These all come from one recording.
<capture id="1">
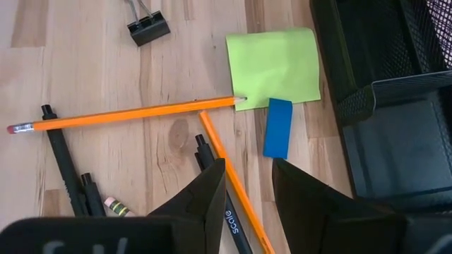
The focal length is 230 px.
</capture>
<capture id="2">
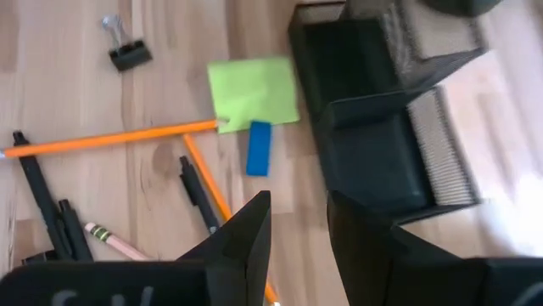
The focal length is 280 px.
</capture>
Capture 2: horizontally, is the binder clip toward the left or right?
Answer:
Left.
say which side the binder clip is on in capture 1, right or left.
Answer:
Left.
